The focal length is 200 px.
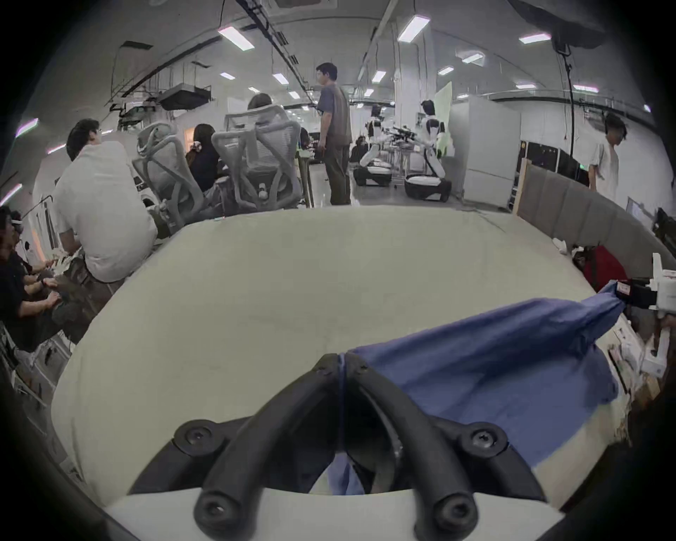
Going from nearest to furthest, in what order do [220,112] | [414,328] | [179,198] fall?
1. [414,328]
2. [179,198]
3. [220,112]

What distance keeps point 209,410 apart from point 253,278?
1.072 feet

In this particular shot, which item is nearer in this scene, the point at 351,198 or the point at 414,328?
the point at 414,328

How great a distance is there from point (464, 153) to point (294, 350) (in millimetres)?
3469

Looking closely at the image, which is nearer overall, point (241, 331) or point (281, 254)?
point (241, 331)

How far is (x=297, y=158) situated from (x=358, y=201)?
1.451 meters

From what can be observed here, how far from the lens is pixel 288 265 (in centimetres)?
51.3

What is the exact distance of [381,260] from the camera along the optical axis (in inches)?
20.38

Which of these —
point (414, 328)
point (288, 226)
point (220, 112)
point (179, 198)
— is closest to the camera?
point (414, 328)

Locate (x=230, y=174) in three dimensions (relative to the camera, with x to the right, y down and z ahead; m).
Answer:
(-0.753, -0.674, 1.165)

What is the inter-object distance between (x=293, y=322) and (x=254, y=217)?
683 millimetres

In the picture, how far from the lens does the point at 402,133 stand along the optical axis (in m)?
2.323

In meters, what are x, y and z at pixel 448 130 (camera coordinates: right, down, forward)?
(1.962, -2.496, 2.640)

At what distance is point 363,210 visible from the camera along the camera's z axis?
2.834 ft

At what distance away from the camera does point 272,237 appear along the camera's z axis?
0.664 metres

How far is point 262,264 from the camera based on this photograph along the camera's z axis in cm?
52.1

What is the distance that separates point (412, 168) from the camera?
326.0 centimetres

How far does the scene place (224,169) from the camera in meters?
1.190

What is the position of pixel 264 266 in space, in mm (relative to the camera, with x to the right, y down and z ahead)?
(-200, -13, 517)

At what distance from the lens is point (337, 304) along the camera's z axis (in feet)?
1.284

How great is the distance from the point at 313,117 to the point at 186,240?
6991 mm

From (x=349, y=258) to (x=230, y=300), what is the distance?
0.313 m

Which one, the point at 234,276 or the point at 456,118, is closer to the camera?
the point at 234,276
